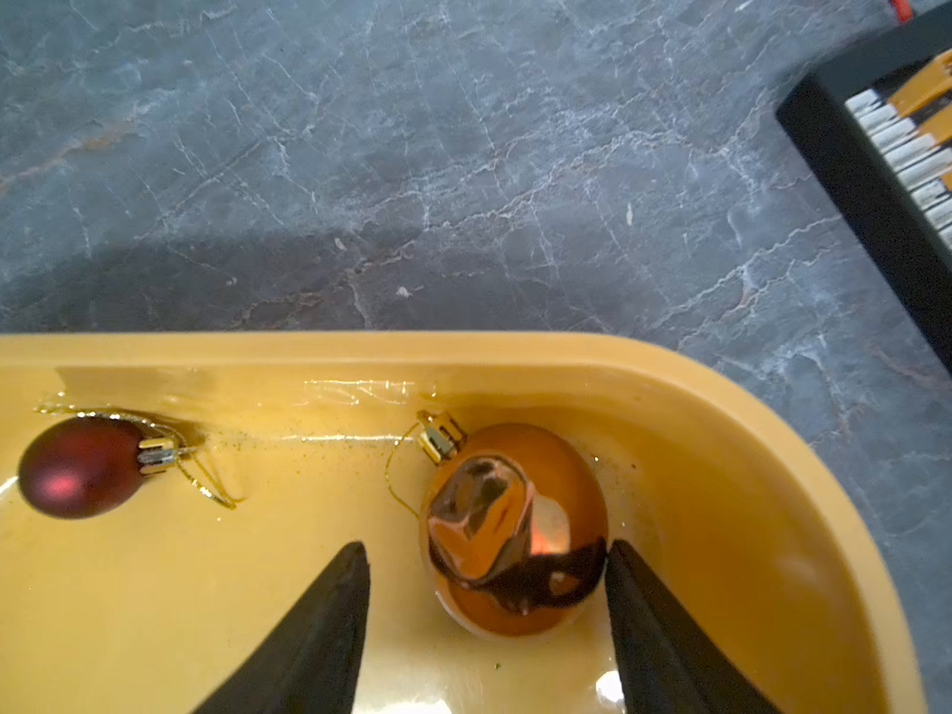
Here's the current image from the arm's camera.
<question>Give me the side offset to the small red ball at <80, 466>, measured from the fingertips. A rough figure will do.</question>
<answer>I'd say 12 centimeters to the left.</answer>
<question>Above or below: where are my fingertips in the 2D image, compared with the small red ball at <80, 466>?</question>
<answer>In the 2D image, the fingertips are below the small red ball at <80, 466>.</answer>
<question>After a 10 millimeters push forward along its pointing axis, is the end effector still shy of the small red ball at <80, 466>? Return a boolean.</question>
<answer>true</answer>
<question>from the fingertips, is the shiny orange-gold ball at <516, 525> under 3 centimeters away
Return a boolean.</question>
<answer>true</answer>
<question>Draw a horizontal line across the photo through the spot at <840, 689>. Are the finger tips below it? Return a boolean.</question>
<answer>False.</answer>
